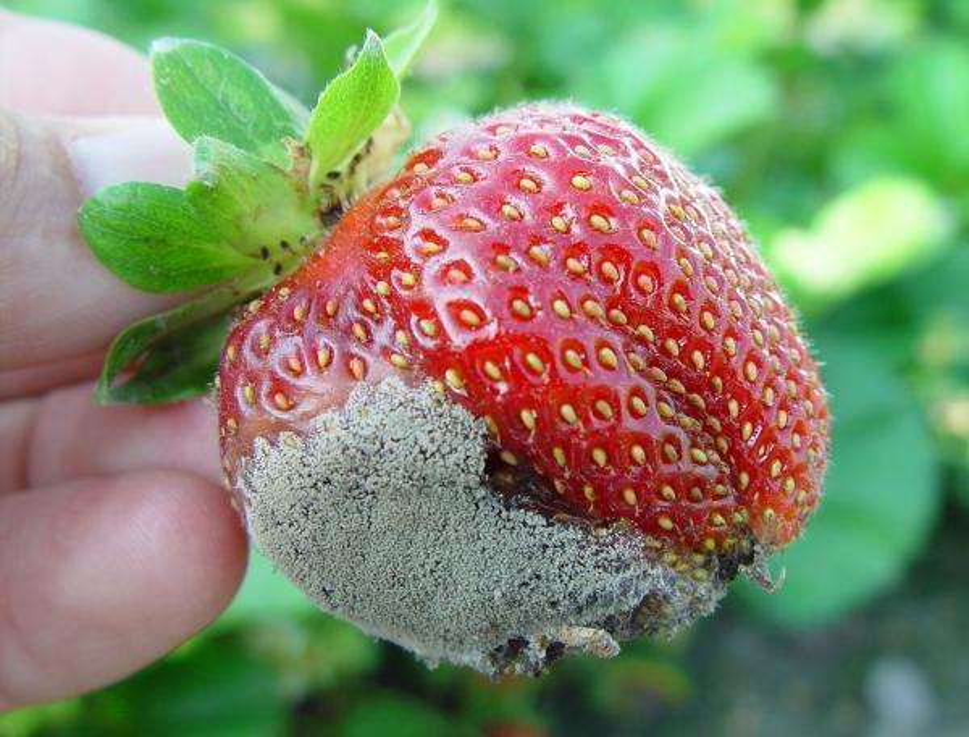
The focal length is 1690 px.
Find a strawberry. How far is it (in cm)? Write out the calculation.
Location: (557, 332)
Edge pixels: (310, 259), (824, 414)
Span in pixels = √((824 − 310)² + (414 − 259)²) = 537 px
Actual span ≈ 3.6 cm
Depth = focal length × actual span ÷ span in pixels = 1690 × 3.6 ÷ 537 = 11.3 cm
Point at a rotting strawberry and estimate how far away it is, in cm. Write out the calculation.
Location: (467, 361)
Edge pixels: (112, 186), (784, 542)
Span in pixels = √((784 − 112)² + (542 − 186)²) = 760 px
Actual span ≈ 5.1 cm
Depth = focal length × actual span ÷ span in pixels = 1690 × 5.1 ÷ 760 = 11.3 cm
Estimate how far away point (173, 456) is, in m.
0.15
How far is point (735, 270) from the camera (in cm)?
11.8
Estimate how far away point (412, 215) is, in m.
0.11
